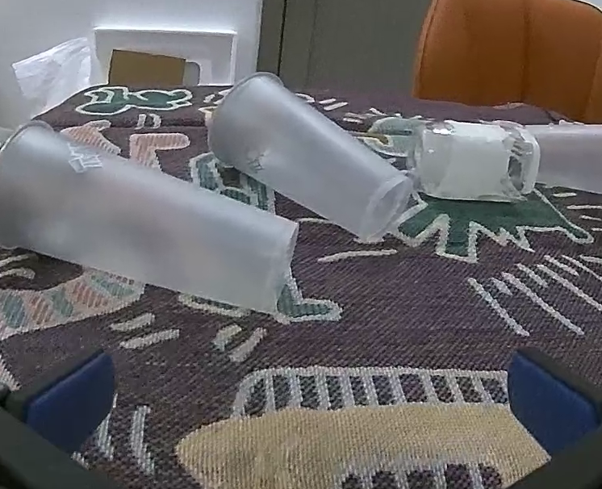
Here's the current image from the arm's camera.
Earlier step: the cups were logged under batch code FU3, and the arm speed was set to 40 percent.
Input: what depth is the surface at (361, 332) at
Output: 34.1cm
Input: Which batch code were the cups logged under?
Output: Batch code FU3
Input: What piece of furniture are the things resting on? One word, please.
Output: Table
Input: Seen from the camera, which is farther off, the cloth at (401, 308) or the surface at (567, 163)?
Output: The surface at (567, 163)
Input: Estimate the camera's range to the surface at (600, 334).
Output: 35.5cm
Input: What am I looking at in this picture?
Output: A gripper with blue pads faces several translucent cups and a clear container with a pale label lying on a dark patterned cloth, with an orange-brown chair behind.
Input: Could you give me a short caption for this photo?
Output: Frosted plastic cups and a clear container lie on their sides on a patterned cloth.
